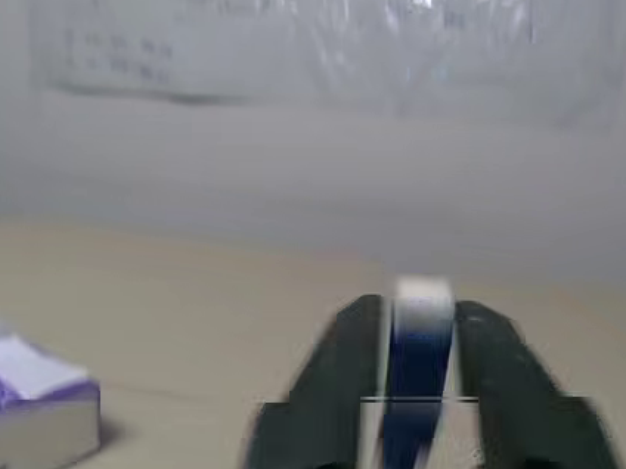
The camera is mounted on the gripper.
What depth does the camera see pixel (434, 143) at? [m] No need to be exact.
1.29
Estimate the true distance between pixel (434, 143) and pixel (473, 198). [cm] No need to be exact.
15
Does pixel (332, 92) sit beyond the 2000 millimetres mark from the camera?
No
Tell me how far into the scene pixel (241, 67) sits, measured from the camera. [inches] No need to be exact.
54
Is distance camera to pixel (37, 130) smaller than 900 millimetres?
No
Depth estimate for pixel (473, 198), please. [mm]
1290
